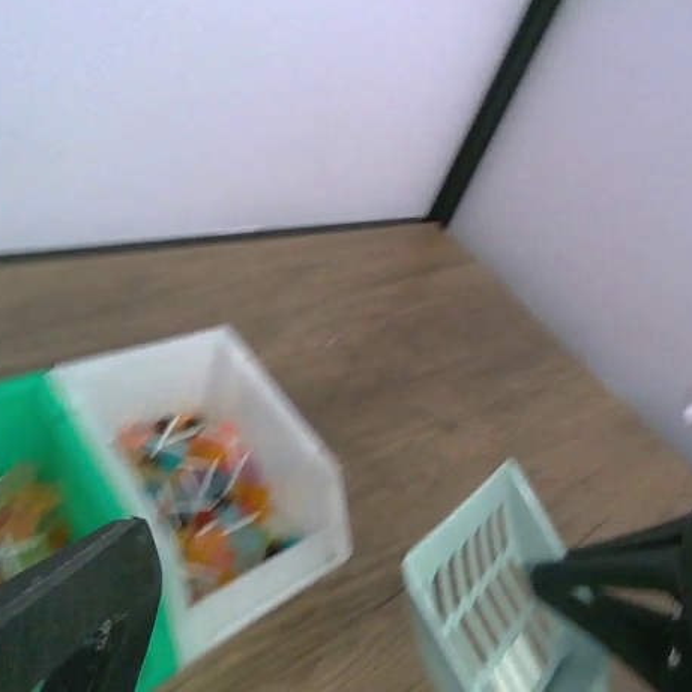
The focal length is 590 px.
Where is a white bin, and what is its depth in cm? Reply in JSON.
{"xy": [207, 373], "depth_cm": 43.4}
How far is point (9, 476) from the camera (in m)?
0.36
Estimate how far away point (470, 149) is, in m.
0.84
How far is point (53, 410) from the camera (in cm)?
32.8
